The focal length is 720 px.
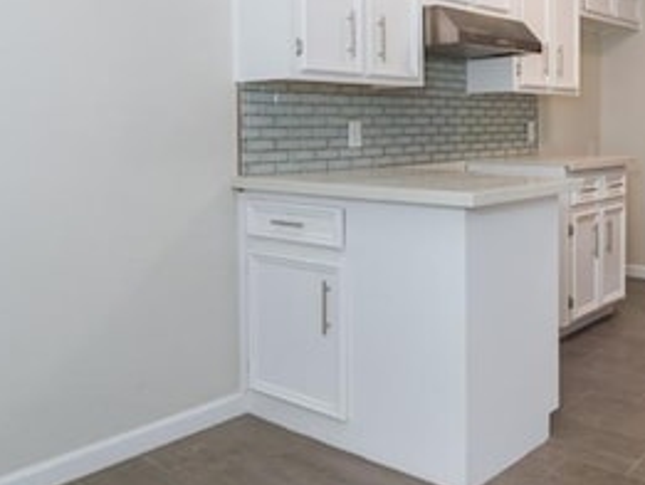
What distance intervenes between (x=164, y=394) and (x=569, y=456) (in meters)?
1.51

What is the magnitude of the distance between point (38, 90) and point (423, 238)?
4.45ft

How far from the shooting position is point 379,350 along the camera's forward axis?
8.39ft

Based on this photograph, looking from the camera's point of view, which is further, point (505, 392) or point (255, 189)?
point (255, 189)

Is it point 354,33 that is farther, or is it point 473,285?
point 354,33

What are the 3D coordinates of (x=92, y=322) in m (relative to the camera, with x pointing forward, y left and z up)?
(2.68, 0.78, -0.26)

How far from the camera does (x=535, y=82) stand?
4.06 meters

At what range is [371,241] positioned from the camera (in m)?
2.53

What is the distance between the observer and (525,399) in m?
2.58

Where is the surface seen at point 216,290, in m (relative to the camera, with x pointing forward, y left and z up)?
(3.03, 0.41, -0.18)

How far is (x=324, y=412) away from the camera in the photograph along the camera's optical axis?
109 inches

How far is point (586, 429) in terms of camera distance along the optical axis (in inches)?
109

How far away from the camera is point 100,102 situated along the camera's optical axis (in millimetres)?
2588

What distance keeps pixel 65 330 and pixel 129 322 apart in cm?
23

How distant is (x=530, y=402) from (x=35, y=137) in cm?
192

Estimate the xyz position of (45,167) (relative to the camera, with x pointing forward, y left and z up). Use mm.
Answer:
(2491, 900, 265)

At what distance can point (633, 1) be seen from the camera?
4.91 m

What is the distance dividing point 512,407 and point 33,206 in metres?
1.74

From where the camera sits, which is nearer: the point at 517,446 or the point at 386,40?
the point at 517,446

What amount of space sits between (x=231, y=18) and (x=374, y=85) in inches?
26.5

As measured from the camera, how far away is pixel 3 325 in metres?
2.47
